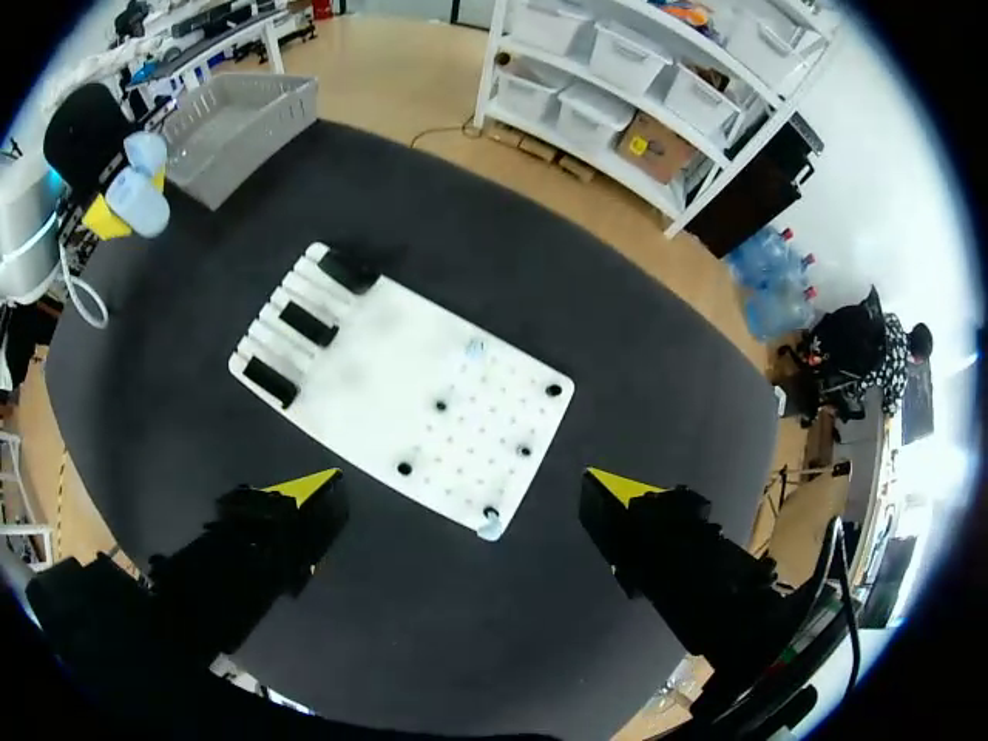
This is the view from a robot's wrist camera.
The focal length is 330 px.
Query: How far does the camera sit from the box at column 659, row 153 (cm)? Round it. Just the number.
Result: 113
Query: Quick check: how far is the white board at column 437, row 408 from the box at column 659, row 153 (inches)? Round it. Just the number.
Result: 63
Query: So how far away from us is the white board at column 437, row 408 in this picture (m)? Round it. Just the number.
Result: 0.27
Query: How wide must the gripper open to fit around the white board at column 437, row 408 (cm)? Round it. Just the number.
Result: 16
